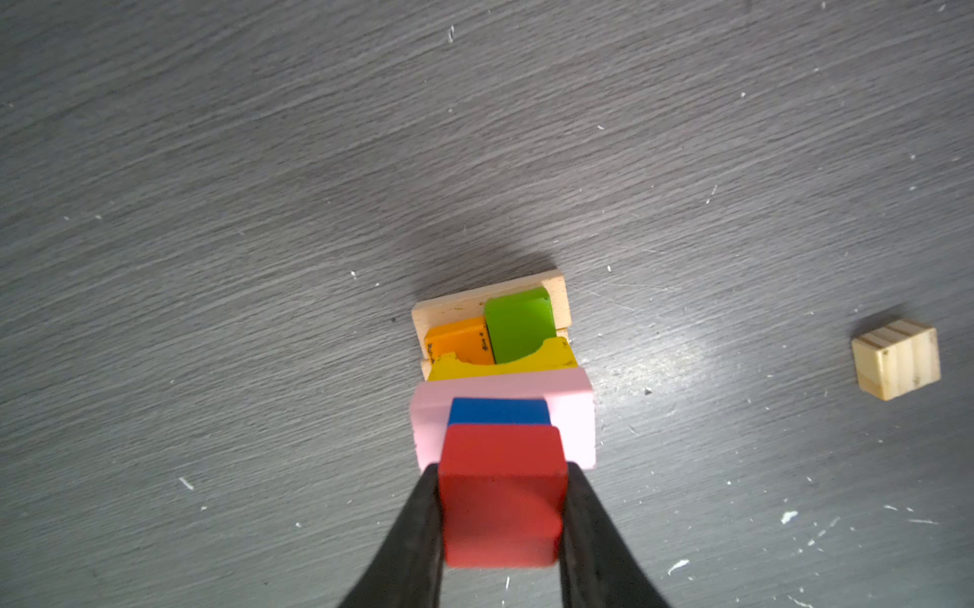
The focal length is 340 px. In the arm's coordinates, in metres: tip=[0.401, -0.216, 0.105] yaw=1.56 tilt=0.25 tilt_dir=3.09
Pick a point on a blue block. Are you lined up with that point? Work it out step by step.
Blue block: at (472, 410)
Spot straight below the gripper: (494, 489)
Offset right in the picture ≈ -0.006 m
Offset up in the picture ≈ 0.016 m
Picture right, in the arm's axes = (cos(yaw), sin(yaw)) = (cos(1.56), sin(1.56)) = (0.011, 1.000)
Picture up, in the arm's axes = (-sin(yaw), cos(yaw)) = (-1.000, 0.011)
Move = offset right · picture right + offset up · picture up = -0.006 · (0.011, 1.000) + 0.016 · (-1.000, 0.011) = (-0.016, -0.006) m
New position = tip + move = (0.401, -0.216) + (-0.016, -0.006) = (0.385, -0.222) m
Distance to move = √((-0.016)² + (-0.006)²) = 0.017 m
Lined up (within 0.02 m)? 0.017 < 0.02, so yes
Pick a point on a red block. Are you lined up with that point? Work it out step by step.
Red block: at (502, 463)
Spot straight below the gripper: (494, 489)
Offset right in the picture ≈ 0.002 m
Offset up in the picture ≈ 0.017 m
Picture right, in the arm's axes = (cos(yaw), sin(yaw)) = (cos(1.56), sin(1.56)) = (0.011, 1.000)
Picture up, in the arm's axes = (-sin(yaw), cos(yaw)) = (-1.000, 0.011)
Move = offset right · picture right + offset up · picture up = 0.002 · (0.011, 1.000) + 0.017 · (-1.000, 0.011) = (-0.017, 0.002) m
New position = tip + move = (0.401, -0.216) + (-0.017, 0.002) = (0.384, -0.214) m
Distance to move = √((-0.017)² + 0.002²) = 0.017 m
Lined up (within 0.02 m)? 0.017 < 0.02, so yes
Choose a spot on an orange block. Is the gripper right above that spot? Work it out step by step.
Orange block: at (461, 336)
Spot straight below the gripper: (494, 489)
Offset right in the picture ≈ -0.013 m
Offset up in the picture ≈ 0.020 m
Picture right, in the arm's axes = (cos(yaw), sin(yaw)) = (cos(1.56), sin(1.56)) = (0.011, 1.000)
Picture up, in the arm's axes = (-sin(yaw), cos(yaw)) = (-1.000, 0.011)
Move = offset right · picture right + offset up · picture up = -0.013 · (0.011, 1.000) + 0.020 · (-1.000, 0.011) = (-0.020, -0.013) m
New position = tip + move = (0.401, -0.216) + (-0.020, -0.013) = (0.381, -0.229) m
Distance to move = √((-0.020)² + (-0.013)²) = 0.024 m
Lined up (within 0.02 m)? 0.024 ≥ 0.02, so no
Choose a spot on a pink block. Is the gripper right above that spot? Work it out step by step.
Pink block: at (563, 387)
Spot straight below the gripper: (494, 489)
Offset right in the picture ≈ 0.023 m
Offset up in the picture ≈ 0.018 m
Picture right, in the arm's axes = (cos(yaw), sin(yaw)) = (cos(1.56), sin(1.56)) = (0.011, 1.000)
Picture up, in the arm's axes = (-sin(yaw), cos(yaw)) = (-1.000, 0.011)
Move = offset right · picture right + offset up · picture up = 0.023 · (0.011, 1.000) + 0.018 · (-1.000, 0.011) = (-0.018, 0.023) m
New position = tip + move = (0.401, -0.216) + (-0.018, 0.023) = (0.383, -0.193) m
Distance to move = √((-0.018)² + 0.023²) = 0.029 m
Lined up (within 0.02 m)? 0.029 ≥ 0.02, so no
